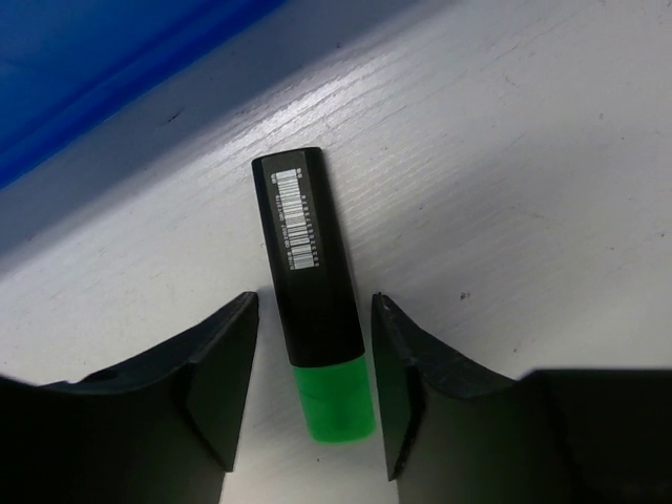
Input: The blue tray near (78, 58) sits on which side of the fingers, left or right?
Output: Left.
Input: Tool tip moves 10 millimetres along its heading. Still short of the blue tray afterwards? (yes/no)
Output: Yes.
